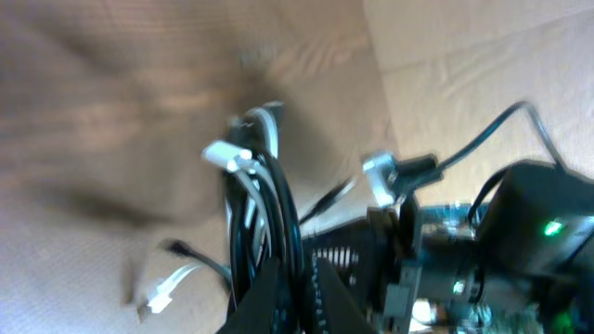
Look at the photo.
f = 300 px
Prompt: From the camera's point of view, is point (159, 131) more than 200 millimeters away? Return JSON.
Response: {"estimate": true}

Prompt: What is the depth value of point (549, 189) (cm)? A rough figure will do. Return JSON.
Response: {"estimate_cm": 20}

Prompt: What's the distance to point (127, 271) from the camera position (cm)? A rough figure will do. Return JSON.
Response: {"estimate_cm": 22}

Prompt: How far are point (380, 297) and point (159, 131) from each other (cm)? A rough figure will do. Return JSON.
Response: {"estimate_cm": 22}

